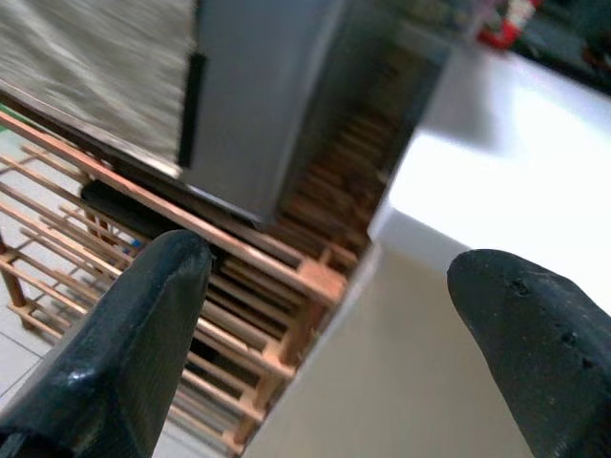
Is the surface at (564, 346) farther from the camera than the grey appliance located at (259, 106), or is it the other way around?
The grey appliance located at (259, 106)
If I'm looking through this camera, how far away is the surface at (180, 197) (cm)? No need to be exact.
40 cm
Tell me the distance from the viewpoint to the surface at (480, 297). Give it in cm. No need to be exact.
9 cm
